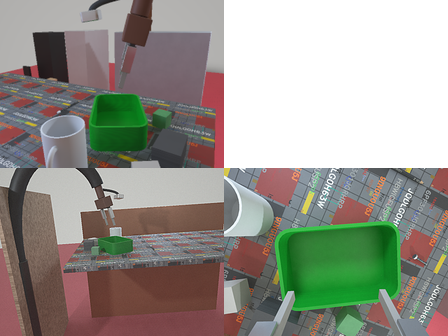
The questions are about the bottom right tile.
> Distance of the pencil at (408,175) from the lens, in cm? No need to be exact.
30
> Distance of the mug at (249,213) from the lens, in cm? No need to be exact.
20
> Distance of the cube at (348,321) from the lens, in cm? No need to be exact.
29
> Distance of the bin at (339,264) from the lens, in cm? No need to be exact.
32
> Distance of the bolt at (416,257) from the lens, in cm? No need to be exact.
32
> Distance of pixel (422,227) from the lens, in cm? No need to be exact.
32
